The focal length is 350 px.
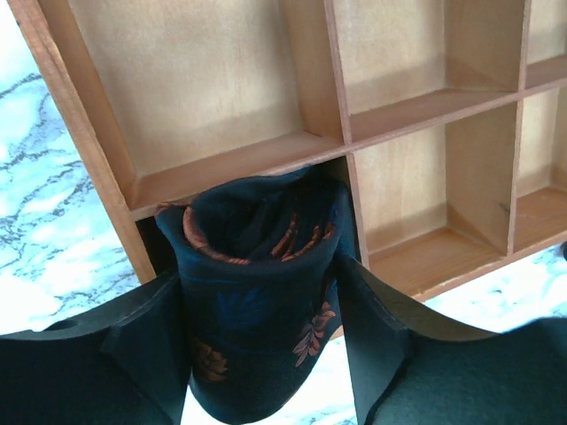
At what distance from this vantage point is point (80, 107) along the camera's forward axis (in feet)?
0.331

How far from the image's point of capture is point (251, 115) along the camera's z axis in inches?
6.27

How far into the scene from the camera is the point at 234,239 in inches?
4.88

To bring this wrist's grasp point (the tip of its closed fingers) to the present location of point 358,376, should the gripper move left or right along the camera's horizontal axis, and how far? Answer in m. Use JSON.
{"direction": "right", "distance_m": 0.030}

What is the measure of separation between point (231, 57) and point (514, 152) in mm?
134

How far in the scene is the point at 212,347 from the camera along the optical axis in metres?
0.114

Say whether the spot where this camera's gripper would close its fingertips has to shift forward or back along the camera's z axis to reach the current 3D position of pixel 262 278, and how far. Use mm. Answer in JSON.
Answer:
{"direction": "back", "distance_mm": 44}

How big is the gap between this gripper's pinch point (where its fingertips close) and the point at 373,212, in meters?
0.082

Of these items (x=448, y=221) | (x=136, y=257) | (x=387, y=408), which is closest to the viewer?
(x=387, y=408)

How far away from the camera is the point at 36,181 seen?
0.480ft

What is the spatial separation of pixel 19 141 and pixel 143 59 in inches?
2.36

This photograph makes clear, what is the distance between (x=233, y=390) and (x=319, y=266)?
5.3 centimetres

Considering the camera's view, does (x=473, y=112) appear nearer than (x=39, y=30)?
No

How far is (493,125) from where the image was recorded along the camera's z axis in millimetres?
164

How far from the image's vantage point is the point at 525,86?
0.493 feet

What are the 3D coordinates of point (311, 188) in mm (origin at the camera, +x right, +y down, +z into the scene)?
(10, -11, 138)

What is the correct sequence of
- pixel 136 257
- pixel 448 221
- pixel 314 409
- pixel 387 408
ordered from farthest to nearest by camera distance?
pixel 314 409 → pixel 448 221 → pixel 136 257 → pixel 387 408

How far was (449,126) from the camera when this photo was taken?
0.192 metres

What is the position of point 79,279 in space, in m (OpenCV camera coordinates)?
(-0.100, 0.030, 0.166)

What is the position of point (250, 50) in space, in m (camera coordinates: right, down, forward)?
(-0.016, -0.072, 0.149)

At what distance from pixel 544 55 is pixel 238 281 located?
22.0cm

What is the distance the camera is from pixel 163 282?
0.106 meters

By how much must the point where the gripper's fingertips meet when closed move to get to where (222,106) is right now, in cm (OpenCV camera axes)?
(-2.2, -6.8, 0.5)

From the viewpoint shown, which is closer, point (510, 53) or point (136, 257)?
point (136, 257)

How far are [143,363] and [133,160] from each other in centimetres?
9.5

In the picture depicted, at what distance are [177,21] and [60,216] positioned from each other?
0.098m

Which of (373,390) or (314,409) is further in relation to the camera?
(314,409)
